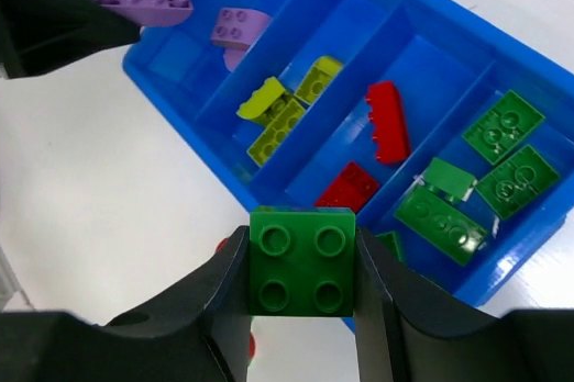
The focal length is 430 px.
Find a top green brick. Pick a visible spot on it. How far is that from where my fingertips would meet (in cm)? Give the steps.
Where the fingertips would meet: pixel (302, 236), depth ≈ 14.9 cm
Top green brick: pixel (511, 119), depth ≈ 30.4 cm
Forward = object depth - fingertip depth = 30.4 - 14.9 = 15.5 cm
Right of the fingertips ≈ 14.5 cm
Down from the fingertips ≈ -6.0 cm
Distance = sqrt(forward^2 + right^2 + down^2) = sqrt(15.5^2 + 14.5^2 + (-6.0)^2) = 22.1 cm
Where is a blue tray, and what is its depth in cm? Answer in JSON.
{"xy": [338, 2], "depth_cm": 39.5}
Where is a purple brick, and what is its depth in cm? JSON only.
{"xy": [154, 0], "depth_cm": 28.6}
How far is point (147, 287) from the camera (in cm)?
44.3
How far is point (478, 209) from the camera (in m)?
0.32
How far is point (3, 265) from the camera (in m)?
0.54
